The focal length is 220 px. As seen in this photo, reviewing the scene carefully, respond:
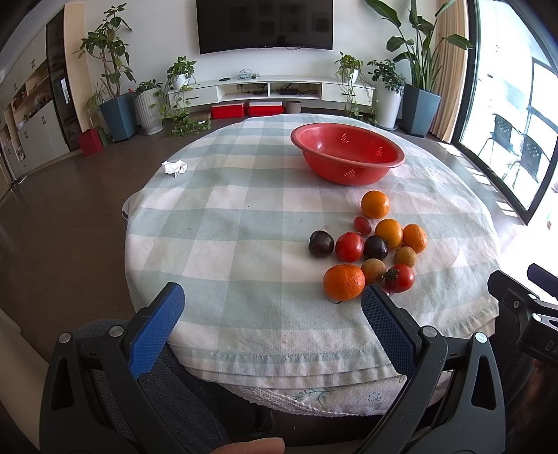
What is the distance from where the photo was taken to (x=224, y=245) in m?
0.25

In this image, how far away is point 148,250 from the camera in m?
0.25

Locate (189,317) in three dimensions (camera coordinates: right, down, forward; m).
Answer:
(-0.080, 0.091, 0.184)

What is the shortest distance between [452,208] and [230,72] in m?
2.35

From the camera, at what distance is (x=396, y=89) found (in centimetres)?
154.2

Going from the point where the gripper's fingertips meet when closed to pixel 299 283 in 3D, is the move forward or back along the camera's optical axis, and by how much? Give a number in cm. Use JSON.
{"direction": "forward", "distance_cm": 8.4}

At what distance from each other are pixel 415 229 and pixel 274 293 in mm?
183

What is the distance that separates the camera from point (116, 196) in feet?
3.99

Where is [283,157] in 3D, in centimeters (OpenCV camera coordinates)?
(2.1, -12.9, 40.7)

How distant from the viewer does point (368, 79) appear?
1.73m

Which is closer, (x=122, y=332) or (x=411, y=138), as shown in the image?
(x=122, y=332)

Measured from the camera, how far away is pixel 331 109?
6.926 ft

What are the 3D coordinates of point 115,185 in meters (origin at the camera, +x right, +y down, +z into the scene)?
(-1.199, -0.293, 1.317)

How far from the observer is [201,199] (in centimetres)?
31.6

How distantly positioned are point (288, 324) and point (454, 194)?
0.42m

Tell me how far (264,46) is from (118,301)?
2.37 m

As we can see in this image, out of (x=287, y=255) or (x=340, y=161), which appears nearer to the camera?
(x=287, y=255)

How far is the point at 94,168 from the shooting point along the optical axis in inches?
62.09

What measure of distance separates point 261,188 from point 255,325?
8.40 inches

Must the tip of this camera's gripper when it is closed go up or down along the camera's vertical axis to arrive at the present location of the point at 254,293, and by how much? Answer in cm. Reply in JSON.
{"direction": "down", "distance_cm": 3.5}

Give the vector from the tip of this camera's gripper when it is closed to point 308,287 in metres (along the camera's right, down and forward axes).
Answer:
(0.037, 0.030, 0.080)

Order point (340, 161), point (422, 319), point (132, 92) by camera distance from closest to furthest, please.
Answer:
1. point (422, 319)
2. point (340, 161)
3. point (132, 92)

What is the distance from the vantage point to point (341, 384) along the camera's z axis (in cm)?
13.6

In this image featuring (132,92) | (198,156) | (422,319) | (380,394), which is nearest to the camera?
(380,394)

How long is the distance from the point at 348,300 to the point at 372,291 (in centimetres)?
9.8

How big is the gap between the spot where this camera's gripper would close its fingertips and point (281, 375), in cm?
9.1
